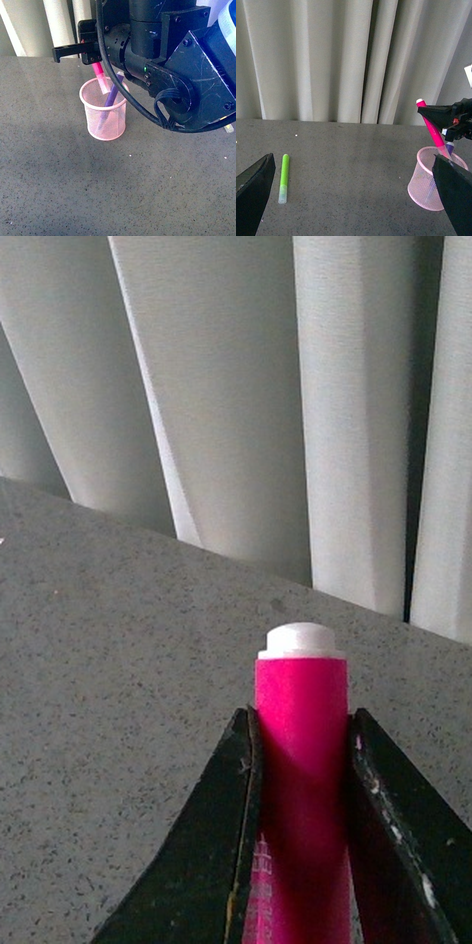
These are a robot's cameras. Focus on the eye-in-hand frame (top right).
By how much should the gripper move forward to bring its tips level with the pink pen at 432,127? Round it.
0.21m

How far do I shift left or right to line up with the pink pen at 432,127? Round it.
0.16m to the right

